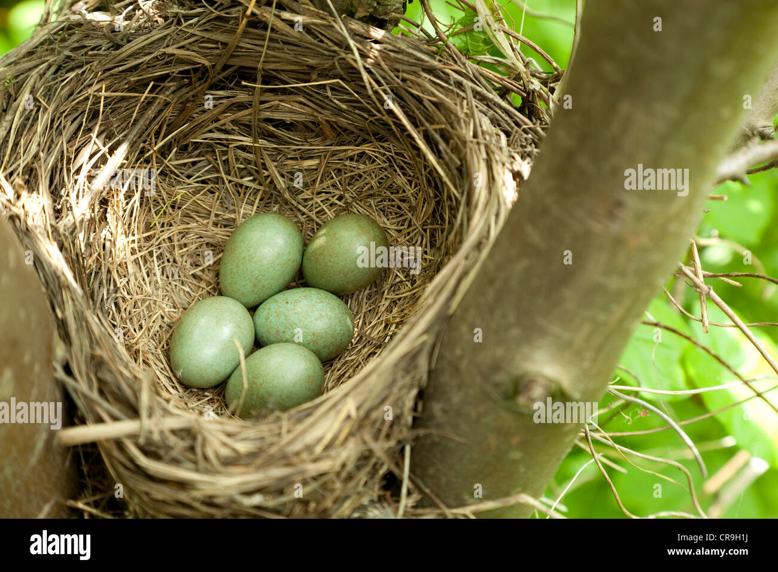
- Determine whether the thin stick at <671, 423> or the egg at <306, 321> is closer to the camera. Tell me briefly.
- Closer: the thin stick
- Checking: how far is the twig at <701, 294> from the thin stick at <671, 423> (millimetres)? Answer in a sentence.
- It comes to 41 millimeters.
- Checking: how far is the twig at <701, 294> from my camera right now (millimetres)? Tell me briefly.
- About 213 millimeters from the camera.
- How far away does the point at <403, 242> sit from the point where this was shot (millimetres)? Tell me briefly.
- 240 millimeters, roughly.
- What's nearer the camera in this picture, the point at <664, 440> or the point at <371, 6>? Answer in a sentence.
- That would be the point at <371, 6>.
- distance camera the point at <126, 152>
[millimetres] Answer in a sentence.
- Its depth is about 229 millimeters.
